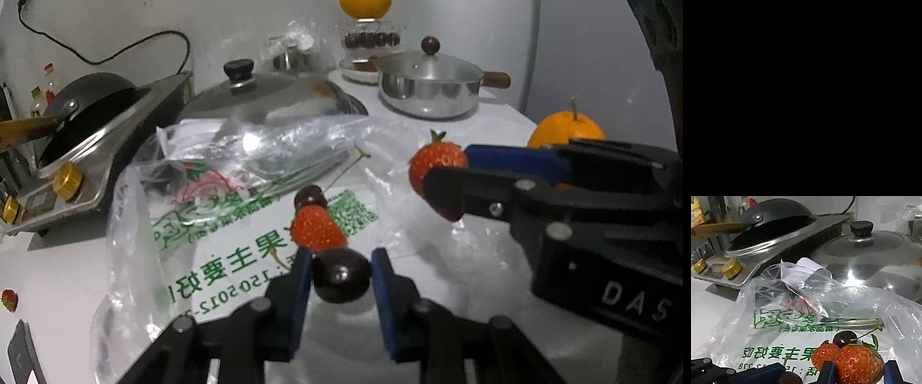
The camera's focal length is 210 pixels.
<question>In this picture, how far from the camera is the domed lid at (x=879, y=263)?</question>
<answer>30.3 centimetres</answer>
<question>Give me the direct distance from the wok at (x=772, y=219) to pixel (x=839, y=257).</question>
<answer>30.5 centimetres</answer>
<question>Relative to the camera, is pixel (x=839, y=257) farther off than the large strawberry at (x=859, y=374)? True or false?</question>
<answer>true</answer>
